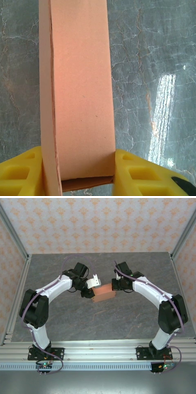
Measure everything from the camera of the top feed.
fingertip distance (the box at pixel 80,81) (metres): 0.045
